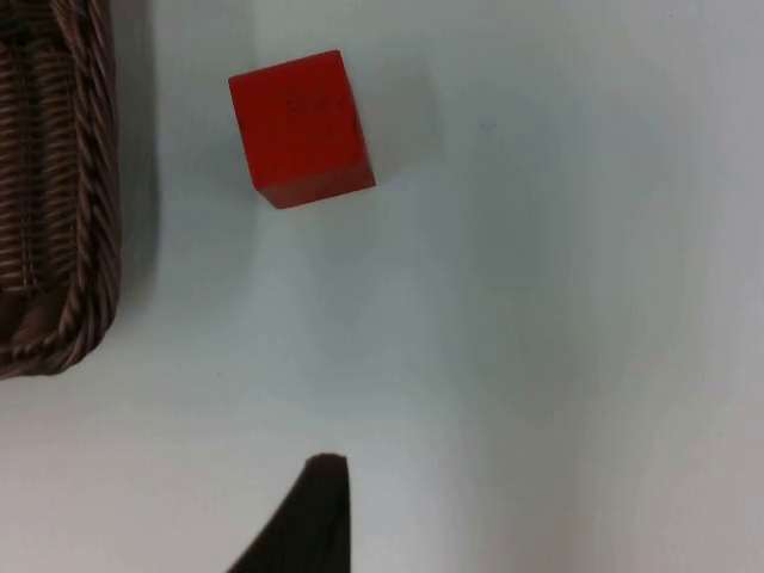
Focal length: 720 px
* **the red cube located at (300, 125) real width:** 4.9 centimeters
